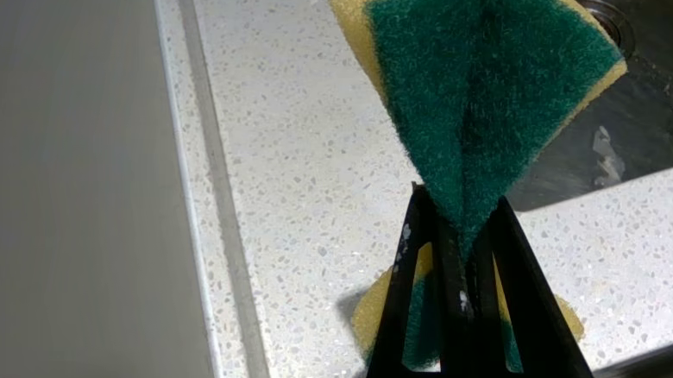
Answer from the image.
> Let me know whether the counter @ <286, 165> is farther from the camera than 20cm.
yep
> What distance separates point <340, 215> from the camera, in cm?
around 31.8cm
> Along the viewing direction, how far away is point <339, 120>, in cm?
around 34.7cm
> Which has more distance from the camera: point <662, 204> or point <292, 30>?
point <292, 30>
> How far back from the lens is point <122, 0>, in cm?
around 29.2cm
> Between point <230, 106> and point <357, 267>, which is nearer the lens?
point <357, 267>
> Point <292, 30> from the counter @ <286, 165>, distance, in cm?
around 10.2cm
